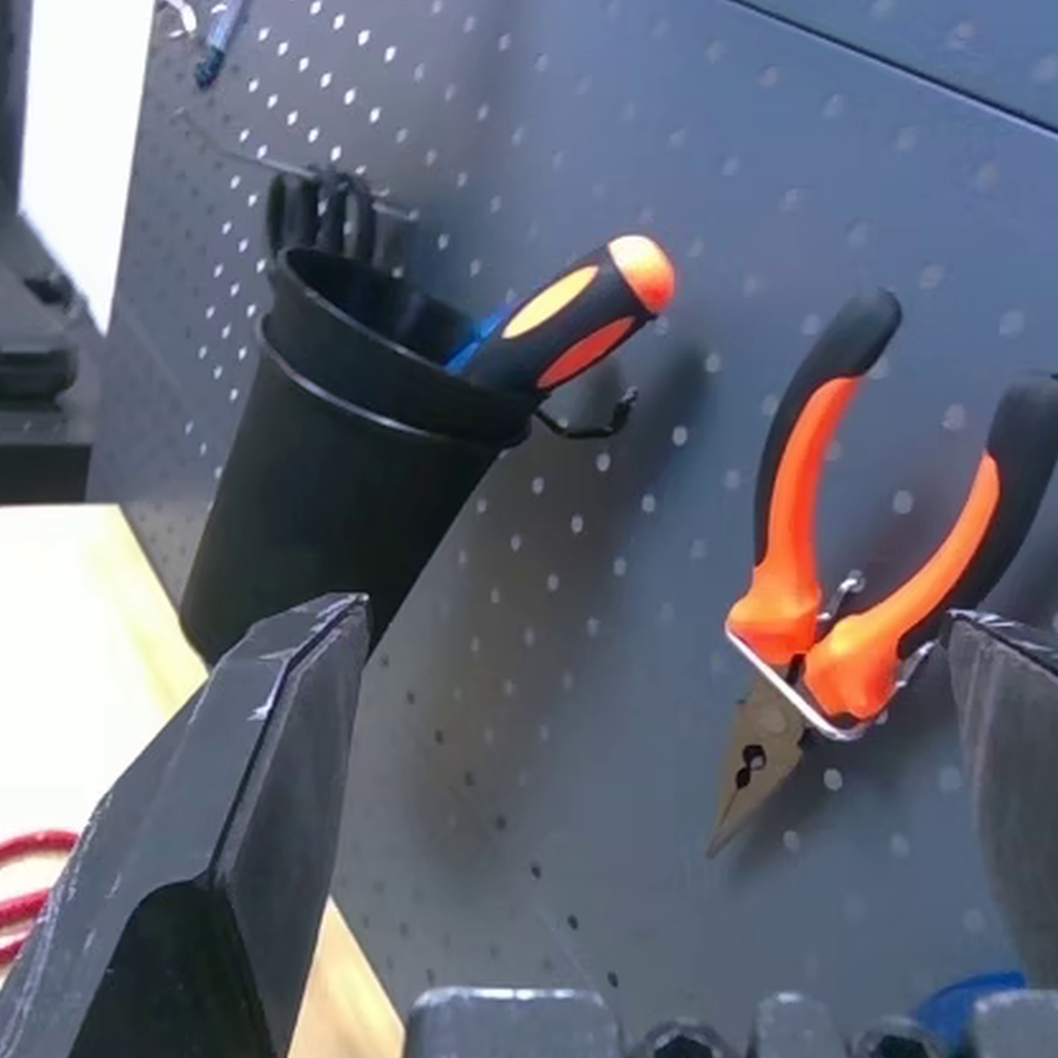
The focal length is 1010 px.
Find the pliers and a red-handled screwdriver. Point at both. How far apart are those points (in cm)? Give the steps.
Pliers: at (832, 670), depth ~ 23.5 cm
Red-handled screwdriver: at (619, 288), depth ~ 26.7 cm
Gap in the image plane ~ 11.0 cm
Depth gap = 26.7 - 23.5 = 3.2 cm
Total distance = sqrt(gap in the image plane**2 + depth gap**2) = sqrt(11.0**2 + 3.2**2) = 11.5 cm
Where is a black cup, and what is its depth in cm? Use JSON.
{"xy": [342, 494], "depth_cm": 27.7}
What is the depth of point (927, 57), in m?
0.243
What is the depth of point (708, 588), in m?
0.303
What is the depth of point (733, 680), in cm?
29.7
